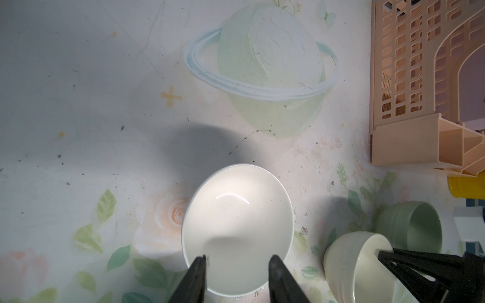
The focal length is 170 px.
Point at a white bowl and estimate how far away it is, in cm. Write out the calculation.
Pixel: (361, 281)
Edge pixels: (323, 267), (385, 267)
Span in the image = 385 - 323 = 62 px
Physical span ≈ 9.5 cm
Depth = focal length × physical span / span in the image = 170 × 9.5 / 62 = 26.0 cm
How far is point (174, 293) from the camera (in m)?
0.066
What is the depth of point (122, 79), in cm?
18.9
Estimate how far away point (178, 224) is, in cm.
20.4
